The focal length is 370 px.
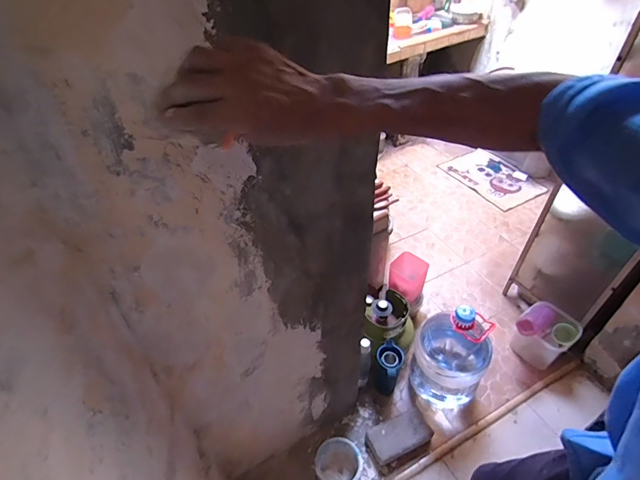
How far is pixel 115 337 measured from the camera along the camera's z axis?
1.727 ft

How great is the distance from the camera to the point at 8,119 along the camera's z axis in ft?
1.163

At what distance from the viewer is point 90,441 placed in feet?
1.168

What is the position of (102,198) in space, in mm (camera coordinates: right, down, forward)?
(-264, -51, 450)

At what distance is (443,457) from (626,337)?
765 mm

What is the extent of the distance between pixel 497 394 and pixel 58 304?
147.7 centimetres

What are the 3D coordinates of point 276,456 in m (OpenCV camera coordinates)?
(-0.149, 0.737, 1.267)

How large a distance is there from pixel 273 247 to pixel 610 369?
149.1 centimetres

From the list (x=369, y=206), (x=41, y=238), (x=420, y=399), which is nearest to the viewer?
(x=41, y=238)

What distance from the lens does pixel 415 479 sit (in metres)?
1.221

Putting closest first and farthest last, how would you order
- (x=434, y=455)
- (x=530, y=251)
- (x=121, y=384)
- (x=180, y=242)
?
(x=121, y=384) → (x=180, y=242) → (x=434, y=455) → (x=530, y=251)

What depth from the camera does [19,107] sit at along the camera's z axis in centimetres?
35.6

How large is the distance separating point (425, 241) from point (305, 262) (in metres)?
1.376

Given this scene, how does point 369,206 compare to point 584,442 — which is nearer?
point 584,442

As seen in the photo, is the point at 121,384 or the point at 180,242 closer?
the point at 121,384

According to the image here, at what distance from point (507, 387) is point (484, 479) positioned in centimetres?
70.7

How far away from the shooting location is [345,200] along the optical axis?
2.299 ft

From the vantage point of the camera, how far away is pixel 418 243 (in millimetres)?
1984

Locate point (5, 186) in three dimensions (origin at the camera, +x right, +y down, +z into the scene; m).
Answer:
(-0.303, -0.051, 0.358)

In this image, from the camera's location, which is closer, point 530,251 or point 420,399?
point 420,399

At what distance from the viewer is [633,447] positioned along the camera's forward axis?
34.3cm

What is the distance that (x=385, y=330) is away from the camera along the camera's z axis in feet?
4.412

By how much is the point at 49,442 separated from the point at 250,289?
0.415 metres
